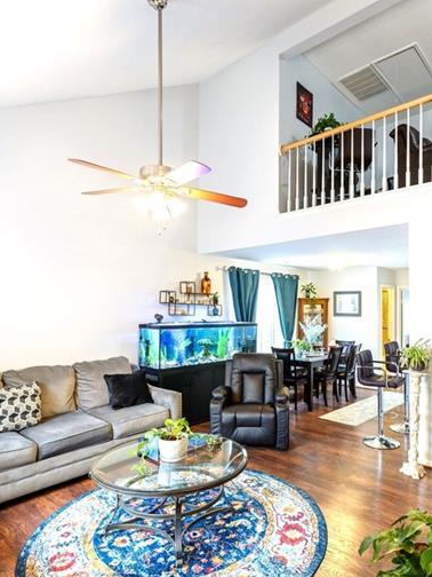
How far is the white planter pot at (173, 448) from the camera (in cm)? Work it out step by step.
Edges: (158, 449), (187, 449)
True size ≈ 20.5 cm
Apparent size = 187 − 158 = 29 px
Focal length ≈ 380 px
Distance from the camera = focal length × true size / apparent size = 380 × 20.5 / 29 = 268.6 cm
